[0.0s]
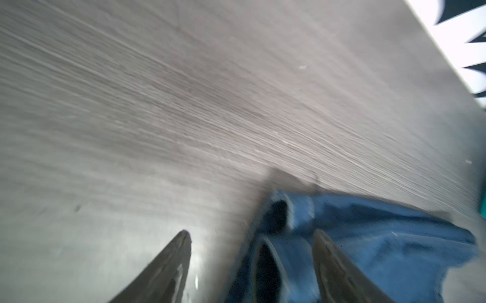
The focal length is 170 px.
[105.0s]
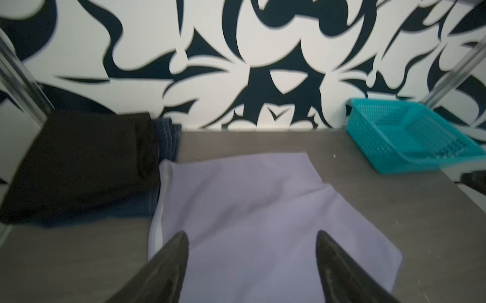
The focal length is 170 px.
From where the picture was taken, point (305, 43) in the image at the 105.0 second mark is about 43.0 cm away.
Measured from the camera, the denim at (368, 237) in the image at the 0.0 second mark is 20.7 cm away.
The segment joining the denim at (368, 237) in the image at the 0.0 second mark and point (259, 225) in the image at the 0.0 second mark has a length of 14.4 cm.
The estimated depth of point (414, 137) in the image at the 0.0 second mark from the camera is 26.3 cm.
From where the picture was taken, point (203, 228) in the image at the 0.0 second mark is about 15.0 cm away.
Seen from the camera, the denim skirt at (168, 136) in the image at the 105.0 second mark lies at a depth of 41.5 cm.
